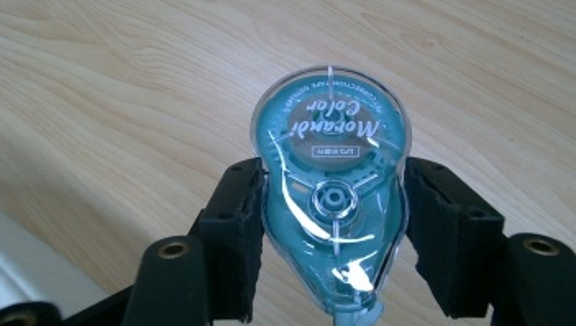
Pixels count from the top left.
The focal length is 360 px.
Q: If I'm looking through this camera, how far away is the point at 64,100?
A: From where the picture was taken, the point at 64,100 is about 28.9 centimetres away.
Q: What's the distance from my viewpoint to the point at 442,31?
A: Looking through the camera, the point at 442,31 is about 28.5 centimetres away.
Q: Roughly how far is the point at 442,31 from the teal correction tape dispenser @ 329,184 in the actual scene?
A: The 3D distance between the point at 442,31 and the teal correction tape dispenser @ 329,184 comes to 25.7 centimetres.
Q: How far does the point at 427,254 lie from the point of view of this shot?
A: The point at 427,254 sits 8.1 centimetres from the camera.
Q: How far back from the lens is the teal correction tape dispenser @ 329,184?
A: Along the camera's viewing axis, the teal correction tape dispenser @ 329,184 is 8.6 centimetres out.
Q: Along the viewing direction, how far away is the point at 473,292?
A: By my estimate, the point at 473,292 is 7.0 centimetres from the camera.
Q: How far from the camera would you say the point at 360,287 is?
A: From where the picture was taken, the point at 360,287 is about 8.2 centimetres away.
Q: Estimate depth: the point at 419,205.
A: The estimated depth of the point at 419,205 from the camera is 8.4 centimetres.
